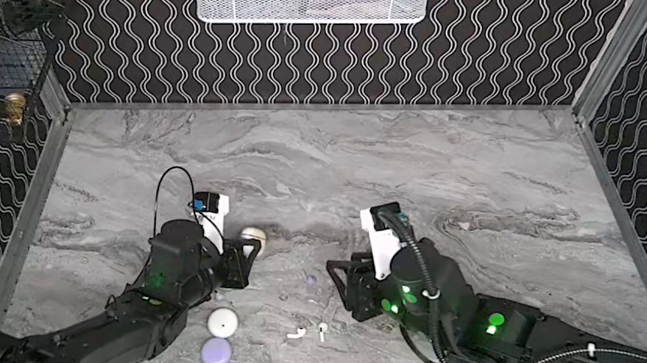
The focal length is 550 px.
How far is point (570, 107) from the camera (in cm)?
126.0
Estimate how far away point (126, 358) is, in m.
0.601
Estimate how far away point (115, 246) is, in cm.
101.5
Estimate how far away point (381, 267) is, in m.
0.694
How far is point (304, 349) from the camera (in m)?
0.893
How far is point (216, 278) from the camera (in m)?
0.784
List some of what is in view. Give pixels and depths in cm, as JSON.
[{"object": "purple round earbud case", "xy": [217, 351], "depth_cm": 87.4}]
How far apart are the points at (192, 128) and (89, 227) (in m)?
0.305
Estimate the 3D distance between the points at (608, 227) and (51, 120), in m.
1.186
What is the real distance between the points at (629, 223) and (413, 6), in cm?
63.2
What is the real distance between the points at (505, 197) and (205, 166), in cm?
60.1
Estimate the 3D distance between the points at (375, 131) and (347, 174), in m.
0.137
